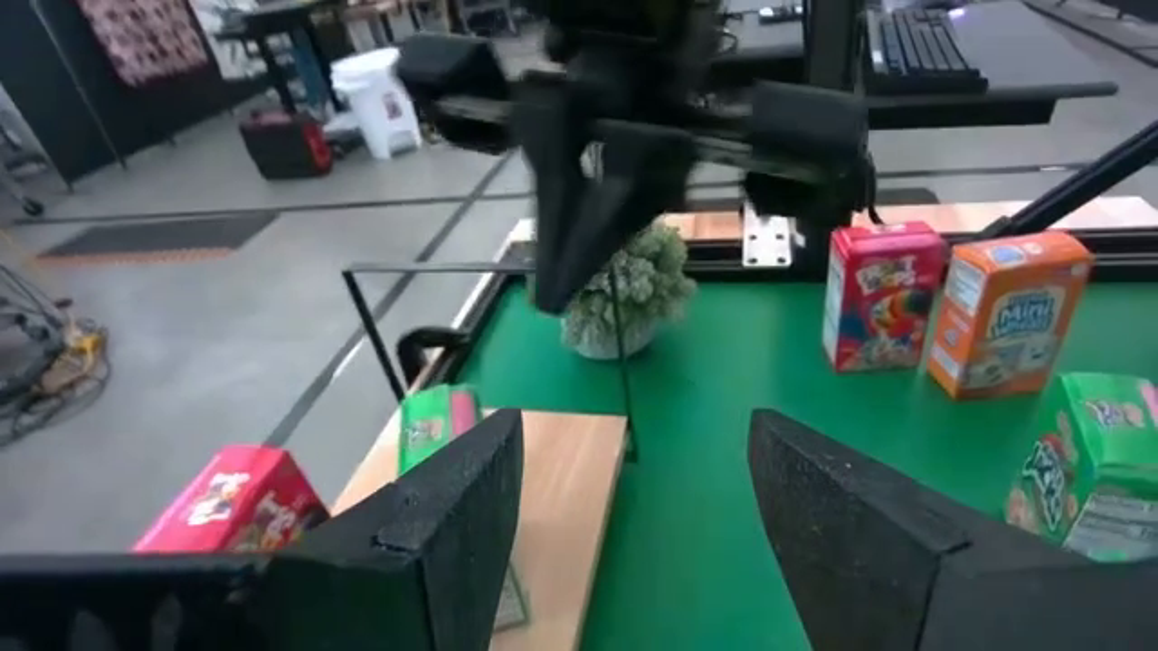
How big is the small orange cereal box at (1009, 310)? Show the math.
True size ~ 13.0 cm
Edges: (989, 397), (1027, 235)
Size in the image = sqrt((1027 - 989)**2 + (397 - 235)**2) = 166 px
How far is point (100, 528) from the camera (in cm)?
164.4
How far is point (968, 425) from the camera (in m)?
0.446
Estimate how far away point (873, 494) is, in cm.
7.1
